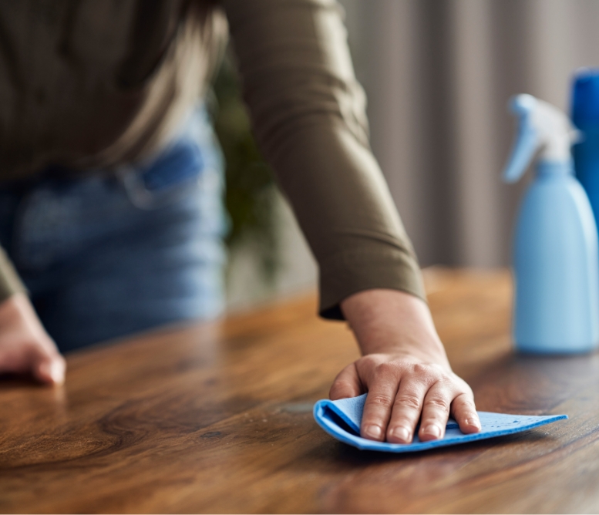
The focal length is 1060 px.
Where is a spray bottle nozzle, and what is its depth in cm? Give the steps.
Pixel: (538, 135)
Endpoints: (513, 182), (550, 104)
Size in pixels = sqrt((550 - 513)^2 + (182 - 104)^2) = 86 px
Actual size ≈ 8.0 cm
Depth = focal length * actual size / size in pixels = 1060 * 8.0 / 86 = 98.6 cm
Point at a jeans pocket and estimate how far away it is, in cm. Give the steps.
Pixel: (165, 176)
Endpoints: (128, 196), (202, 156)
Size in pixels = sqrt((202 - 128)^2 + (196 - 156)^2) = 84 px
Actual size ≈ 9.9 cm
Depth = focal length * actual size / size in pixels = 1060 * 9.9 / 84 = 124.9 cm
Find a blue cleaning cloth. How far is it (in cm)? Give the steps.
Pixel: (351, 419)
Endpoints: (316, 421), (566, 416)
Size in pixels = sqrt((566 - 316)^2 + (421 - 416)^2) = 250 px
Actual size ≈ 17.0 cm
Depth = focal length * actual size / size in pixels = 1060 * 17.0 / 250 = 72.1 cm
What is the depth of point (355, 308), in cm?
85.2
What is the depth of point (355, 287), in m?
0.851
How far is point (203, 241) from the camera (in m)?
1.293
